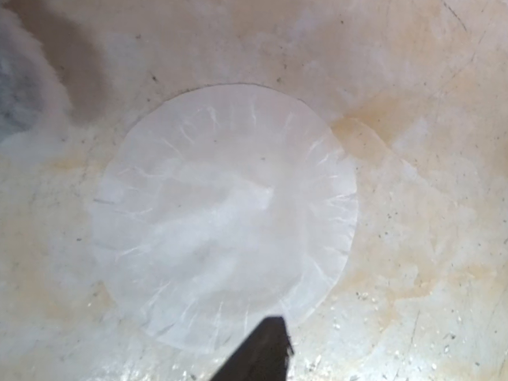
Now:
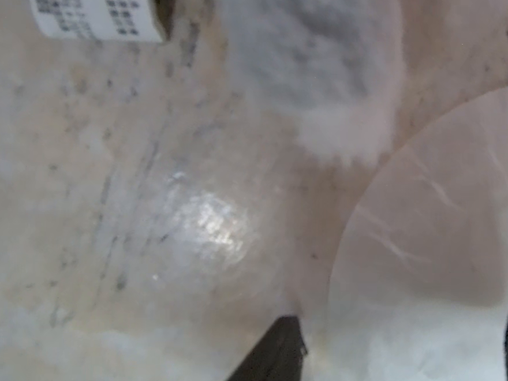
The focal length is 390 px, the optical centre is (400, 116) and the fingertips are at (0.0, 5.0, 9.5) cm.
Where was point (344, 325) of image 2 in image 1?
[112, 272]
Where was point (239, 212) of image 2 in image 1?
[18, 232]
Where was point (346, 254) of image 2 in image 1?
[97, 229]
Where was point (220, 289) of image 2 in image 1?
[20, 283]
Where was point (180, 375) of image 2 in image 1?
[9, 350]
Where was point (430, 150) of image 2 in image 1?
[129, 153]
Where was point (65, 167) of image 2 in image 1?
out of view
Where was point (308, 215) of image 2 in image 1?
[66, 216]
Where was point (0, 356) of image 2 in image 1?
out of view
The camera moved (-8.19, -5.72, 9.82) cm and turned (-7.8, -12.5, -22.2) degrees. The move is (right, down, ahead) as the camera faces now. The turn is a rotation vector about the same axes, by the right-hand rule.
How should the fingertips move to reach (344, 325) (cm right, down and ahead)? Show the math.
Same point in image 1: (112, 272)
Lens distortion: small
Without the rotation = (112, 272) rotated by (7.8, 12.5, 22.2) degrees = (209, 113)
Disparity in y = 113 − 325 = -212 px
Pixels from centre = 113 − 116 = -3 px
Depth = (focal length × move down − pixels from centre × move ahead) ÷ disparity = (390 × (-5.72) − (-3) × 9.82) ÷ (-212) = (-2230.8 − (-29.46)) ÷ (-212) = -2201.34 ÷ (-212) = 10.4 cm
Right of the camera ≈ -1.5 cm
Down from the camera ≈ 5.2 cm
Offset = (right, down, depth) − fingertips = (-1.5, 5.2, 10.4) − (0.0, 5.0, 9.5) = (-1.5, 0.2, 0.9) cm
Is that point where the fingertips would close? maybe
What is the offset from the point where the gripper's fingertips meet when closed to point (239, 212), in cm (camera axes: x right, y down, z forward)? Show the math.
Same point in image 1: (18, 232)
Lens distortion: small
Without the rotation = (18, 232) rotated by (7.8, 12.5, 22.2) degrees = (155, 52)
Disparity in y = 52 − 212 = -160 px
Pixels from centre = 52 − 116 = -64 px
Depth = (focal length × move down − pixels from centre × move ahead) ÷ disparity = (390 × (-5.72) − (-64) × 9.82) ÷ (-160) = (-2230.8 − (-628.48)) ÷ (-160) = -1602.32 ÷ (-160) = 10.0 cm
Right of the camera ≈ -4.1 cm
Down from the camera ≈ 2.3 cm
Offset = (right, down, depth) − fingertips = (-4.1, 2.3, 10.0) − (0.0, 5.0, 9.5) = (-4.1, -2.7, 0.5) cm
Is that point where the fingertips would close? no
